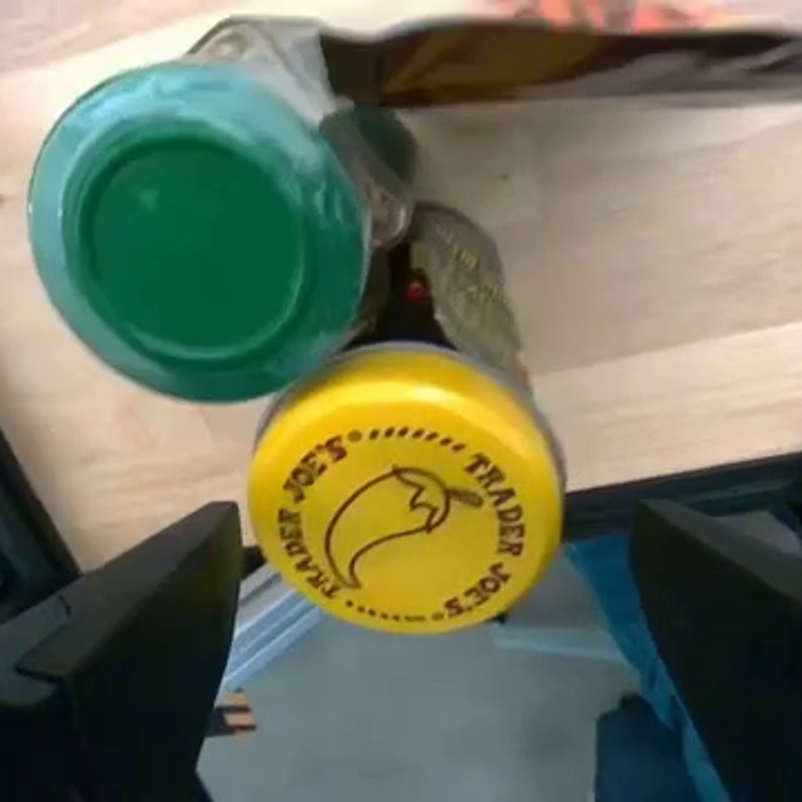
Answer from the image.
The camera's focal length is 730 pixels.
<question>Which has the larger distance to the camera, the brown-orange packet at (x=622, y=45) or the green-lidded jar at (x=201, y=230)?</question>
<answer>the brown-orange packet</answer>
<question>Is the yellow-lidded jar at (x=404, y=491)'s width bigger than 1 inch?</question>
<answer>yep</answer>
